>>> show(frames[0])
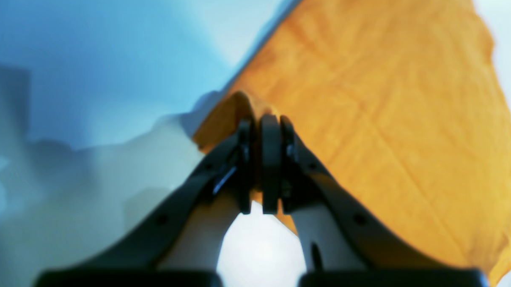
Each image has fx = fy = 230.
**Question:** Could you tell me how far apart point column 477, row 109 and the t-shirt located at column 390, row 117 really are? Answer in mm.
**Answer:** 149

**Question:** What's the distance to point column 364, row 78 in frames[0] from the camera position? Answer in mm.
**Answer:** 186

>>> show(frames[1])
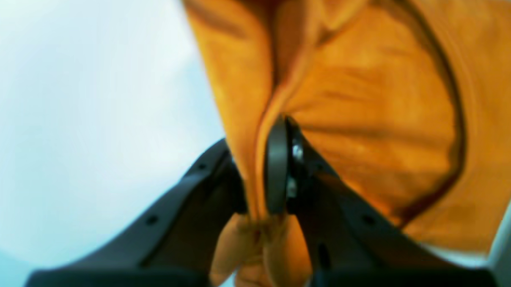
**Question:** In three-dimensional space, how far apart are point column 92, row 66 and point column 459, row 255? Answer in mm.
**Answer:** 299

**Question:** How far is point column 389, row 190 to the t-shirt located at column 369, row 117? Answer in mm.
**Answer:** 55

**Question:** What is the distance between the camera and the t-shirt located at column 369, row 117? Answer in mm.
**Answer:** 139

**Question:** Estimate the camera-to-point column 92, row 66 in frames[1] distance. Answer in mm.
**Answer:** 157

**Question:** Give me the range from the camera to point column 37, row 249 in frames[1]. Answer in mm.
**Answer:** 260

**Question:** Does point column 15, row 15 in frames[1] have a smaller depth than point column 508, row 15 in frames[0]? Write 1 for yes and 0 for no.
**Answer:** 1

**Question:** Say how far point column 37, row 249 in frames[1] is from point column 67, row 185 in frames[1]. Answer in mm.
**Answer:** 123

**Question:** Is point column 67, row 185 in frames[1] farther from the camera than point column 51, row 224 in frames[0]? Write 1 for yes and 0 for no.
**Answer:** 1

